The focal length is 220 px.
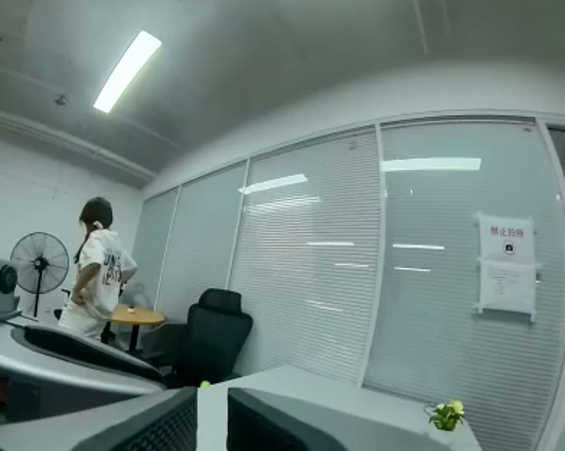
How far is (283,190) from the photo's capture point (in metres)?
1.664

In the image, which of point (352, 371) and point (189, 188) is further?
point (189, 188)

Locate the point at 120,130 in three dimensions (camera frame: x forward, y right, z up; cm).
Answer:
(257.2, -221.1, 152.5)

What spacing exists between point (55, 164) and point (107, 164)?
0.738 meters

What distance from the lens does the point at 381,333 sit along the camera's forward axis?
1.054 metres

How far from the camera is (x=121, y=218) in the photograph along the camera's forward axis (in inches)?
100.85

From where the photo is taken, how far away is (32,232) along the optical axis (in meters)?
1.565

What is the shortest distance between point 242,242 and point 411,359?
1.321 meters

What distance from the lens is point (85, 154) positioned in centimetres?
207.0

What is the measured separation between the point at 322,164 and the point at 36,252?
3.027 metres

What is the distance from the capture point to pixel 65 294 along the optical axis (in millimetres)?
1740

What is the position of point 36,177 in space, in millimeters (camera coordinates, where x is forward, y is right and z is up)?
(1690, -2970, 832)

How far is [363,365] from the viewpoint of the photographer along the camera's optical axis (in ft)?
3.288

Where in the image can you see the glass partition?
(425, 319)

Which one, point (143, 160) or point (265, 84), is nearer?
point (265, 84)

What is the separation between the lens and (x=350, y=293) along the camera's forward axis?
1.203 meters

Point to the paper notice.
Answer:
(508, 267)

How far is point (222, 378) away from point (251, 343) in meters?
0.311

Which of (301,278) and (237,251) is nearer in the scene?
(301,278)
